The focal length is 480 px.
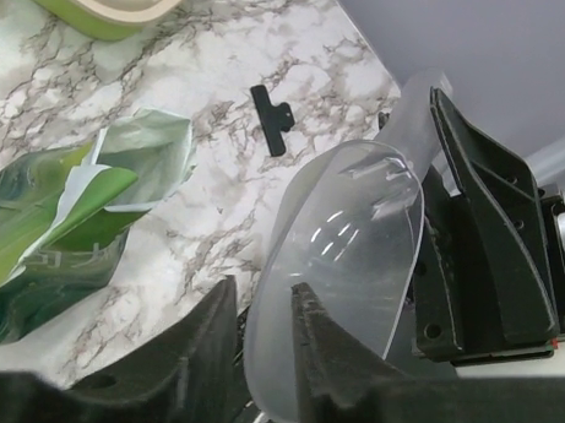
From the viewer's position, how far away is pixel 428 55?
0.815 meters

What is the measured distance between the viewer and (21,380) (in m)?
0.038

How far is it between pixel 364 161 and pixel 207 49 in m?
0.504

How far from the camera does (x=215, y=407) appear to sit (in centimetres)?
11.3

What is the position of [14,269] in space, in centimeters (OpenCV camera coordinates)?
(-10.4, 2.2, 18.4)

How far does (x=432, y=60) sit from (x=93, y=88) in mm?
550

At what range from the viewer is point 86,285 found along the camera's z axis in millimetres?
396

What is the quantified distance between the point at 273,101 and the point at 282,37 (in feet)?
0.368

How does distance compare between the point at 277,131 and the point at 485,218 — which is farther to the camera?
the point at 277,131

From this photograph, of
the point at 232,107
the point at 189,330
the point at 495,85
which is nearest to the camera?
the point at 189,330

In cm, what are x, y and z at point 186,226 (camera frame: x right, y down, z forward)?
(-11.2, 1.7, 56.2)

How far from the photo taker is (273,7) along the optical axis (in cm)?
72.7

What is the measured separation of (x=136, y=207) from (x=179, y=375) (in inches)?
9.46

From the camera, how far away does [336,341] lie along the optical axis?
0.308 ft

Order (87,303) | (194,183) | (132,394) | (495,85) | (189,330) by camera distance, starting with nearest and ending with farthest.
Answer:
(132,394), (189,330), (87,303), (194,183), (495,85)

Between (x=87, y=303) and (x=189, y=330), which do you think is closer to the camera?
(x=189, y=330)

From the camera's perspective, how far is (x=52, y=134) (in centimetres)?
51.4

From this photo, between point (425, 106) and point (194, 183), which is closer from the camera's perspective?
point (425, 106)

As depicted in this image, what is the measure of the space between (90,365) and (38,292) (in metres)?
0.135

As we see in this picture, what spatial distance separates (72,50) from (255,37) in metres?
0.254

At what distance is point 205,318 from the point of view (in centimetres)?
10.8

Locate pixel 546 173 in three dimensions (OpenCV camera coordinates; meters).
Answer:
(0.272, -0.039, 0.493)

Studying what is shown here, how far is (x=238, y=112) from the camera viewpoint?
643 millimetres
